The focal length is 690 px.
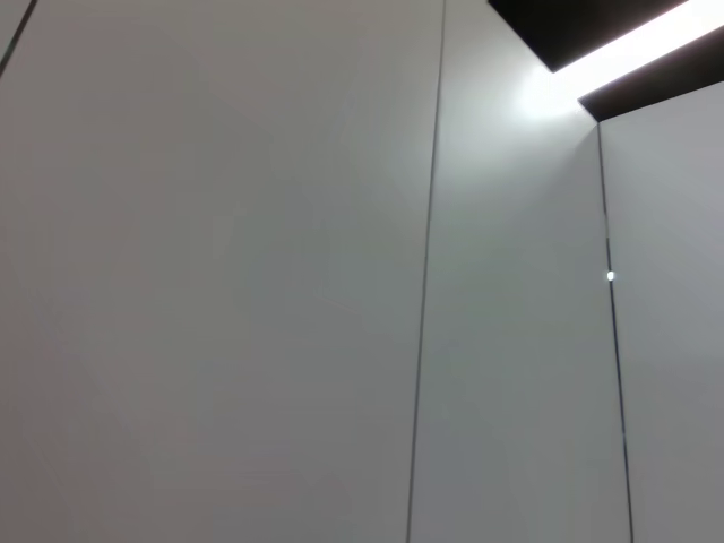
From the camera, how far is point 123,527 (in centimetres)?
39.0

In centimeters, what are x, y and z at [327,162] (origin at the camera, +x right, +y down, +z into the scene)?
(-2.3, -9.4, 57.3)

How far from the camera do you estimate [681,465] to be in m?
0.845

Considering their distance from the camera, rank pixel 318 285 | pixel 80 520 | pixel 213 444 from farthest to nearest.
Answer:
pixel 318 285
pixel 213 444
pixel 80 520

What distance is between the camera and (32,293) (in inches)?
15.08

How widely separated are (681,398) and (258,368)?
62.5 centimetres

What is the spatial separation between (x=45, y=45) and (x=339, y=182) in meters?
0.244

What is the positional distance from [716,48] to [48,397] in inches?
107.95

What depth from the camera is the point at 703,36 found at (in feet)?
7.790

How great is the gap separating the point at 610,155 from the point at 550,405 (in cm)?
49.2

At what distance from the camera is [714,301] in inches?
34.60

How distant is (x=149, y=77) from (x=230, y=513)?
29.0cm

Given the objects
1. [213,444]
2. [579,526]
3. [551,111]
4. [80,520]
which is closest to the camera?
[80,520]

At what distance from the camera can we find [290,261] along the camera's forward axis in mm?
520

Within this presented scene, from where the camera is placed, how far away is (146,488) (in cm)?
40.4

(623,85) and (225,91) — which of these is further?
(623,85)

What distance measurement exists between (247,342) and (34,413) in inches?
5.71

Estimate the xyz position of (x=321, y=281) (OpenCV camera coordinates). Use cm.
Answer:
(-2.6, 0.5, 54.0)

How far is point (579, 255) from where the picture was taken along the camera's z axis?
92.9 centimetres

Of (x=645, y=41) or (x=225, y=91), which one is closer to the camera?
(x=225, y=91)

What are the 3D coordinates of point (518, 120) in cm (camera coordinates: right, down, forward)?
(20.6, -19.4, 87.0)

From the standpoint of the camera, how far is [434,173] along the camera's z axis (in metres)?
0.695

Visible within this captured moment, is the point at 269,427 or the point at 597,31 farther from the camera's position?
the point at 597,31
